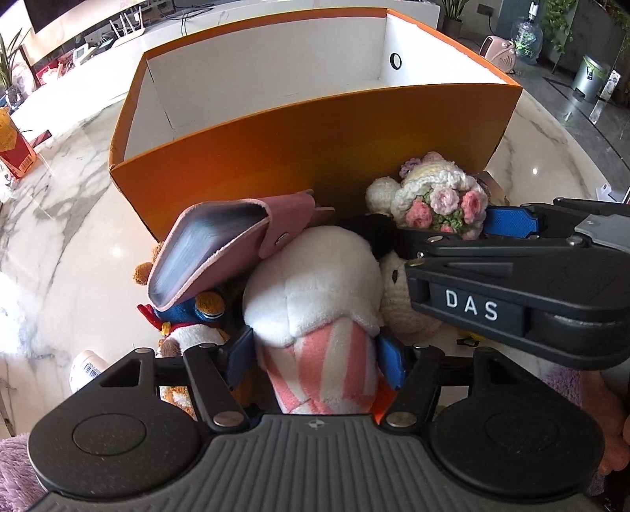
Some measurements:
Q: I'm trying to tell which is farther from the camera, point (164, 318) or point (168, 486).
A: point (164, 318)
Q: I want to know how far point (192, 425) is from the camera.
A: 5.6 cm
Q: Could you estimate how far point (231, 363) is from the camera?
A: 10.2 cm
